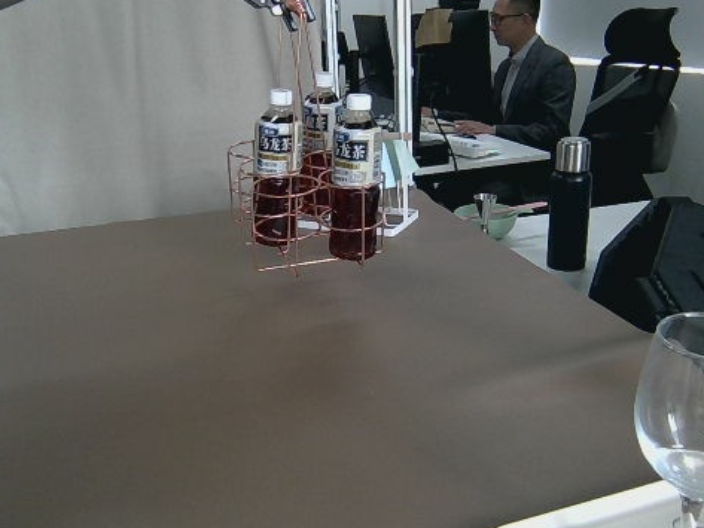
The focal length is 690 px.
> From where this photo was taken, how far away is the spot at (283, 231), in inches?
Depth: 33.7 in.
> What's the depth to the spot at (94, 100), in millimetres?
Its depth is about 1905 mm.
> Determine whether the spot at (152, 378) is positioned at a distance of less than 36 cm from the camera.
no
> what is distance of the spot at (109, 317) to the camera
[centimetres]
Depth: 95.2 cm.
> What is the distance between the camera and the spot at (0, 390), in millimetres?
It's 774 mm away.
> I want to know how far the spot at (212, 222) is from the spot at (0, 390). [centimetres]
Best guess: 65.8 cm.
